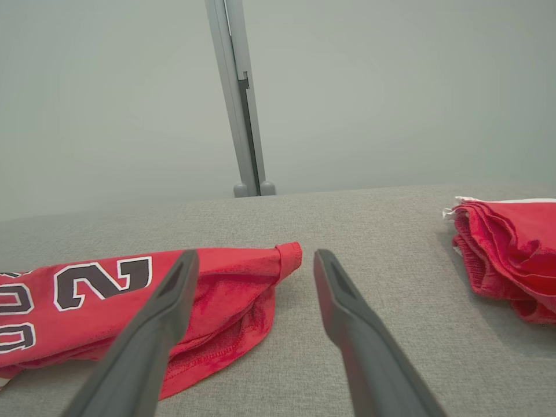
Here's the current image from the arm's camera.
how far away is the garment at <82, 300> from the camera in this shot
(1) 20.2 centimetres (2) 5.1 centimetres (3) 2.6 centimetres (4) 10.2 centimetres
1
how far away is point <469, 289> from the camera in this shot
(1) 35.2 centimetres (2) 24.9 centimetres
2
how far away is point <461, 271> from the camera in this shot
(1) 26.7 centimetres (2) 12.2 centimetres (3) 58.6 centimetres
1
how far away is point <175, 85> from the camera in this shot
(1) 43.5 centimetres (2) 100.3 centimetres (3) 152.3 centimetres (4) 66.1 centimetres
4
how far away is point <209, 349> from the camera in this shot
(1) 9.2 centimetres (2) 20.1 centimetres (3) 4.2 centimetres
2
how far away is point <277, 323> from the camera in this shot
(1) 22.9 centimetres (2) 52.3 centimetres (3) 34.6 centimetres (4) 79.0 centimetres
1
